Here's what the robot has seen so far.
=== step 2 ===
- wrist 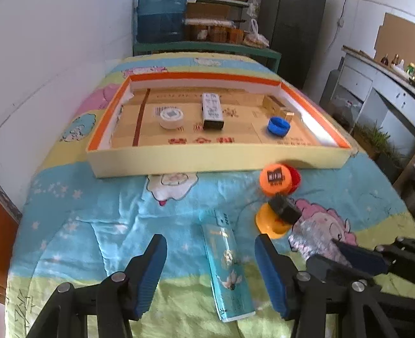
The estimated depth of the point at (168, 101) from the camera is 11.3 inches.
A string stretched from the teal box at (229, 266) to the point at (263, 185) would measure 3.2 inches.
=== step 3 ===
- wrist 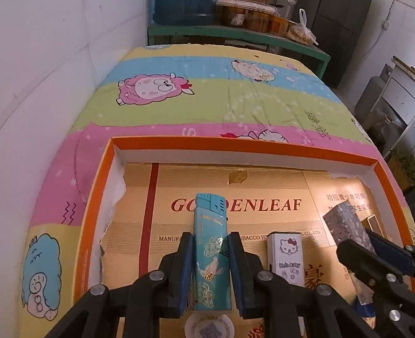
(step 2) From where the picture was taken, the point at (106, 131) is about 7.8 inches away.
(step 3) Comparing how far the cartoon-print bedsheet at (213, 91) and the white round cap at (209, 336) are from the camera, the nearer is the white round cap.
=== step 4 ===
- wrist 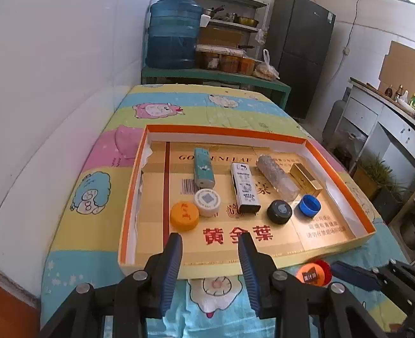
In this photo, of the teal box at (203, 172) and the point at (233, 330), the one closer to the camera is the point at (233, 330).
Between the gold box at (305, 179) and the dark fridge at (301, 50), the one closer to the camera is the gold box.
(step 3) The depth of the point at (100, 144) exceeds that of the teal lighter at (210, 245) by 3.1 inches.
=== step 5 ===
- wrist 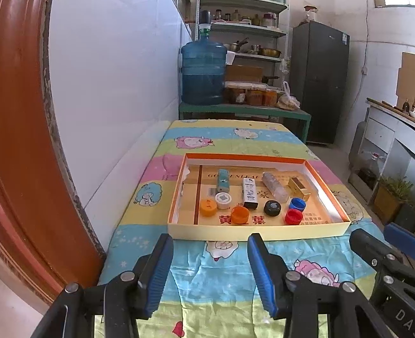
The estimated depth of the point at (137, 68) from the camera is 14.9 inches.
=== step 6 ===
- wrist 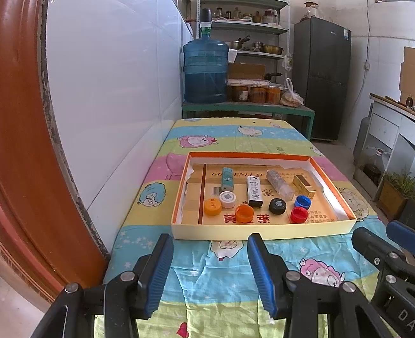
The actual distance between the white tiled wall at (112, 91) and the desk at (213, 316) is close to 13.5 inches.
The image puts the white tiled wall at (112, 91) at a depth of 10.7 inches.
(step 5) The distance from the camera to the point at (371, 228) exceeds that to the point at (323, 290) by 8.5 inches.
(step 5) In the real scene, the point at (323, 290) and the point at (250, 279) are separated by 6.9 inches, point to point.
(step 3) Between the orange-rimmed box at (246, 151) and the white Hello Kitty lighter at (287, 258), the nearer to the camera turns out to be the white Hello Kitty lighter.
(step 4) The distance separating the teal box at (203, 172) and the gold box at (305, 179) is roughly 6.0 inches.
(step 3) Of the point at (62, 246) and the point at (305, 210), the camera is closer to the point at (62, 246).
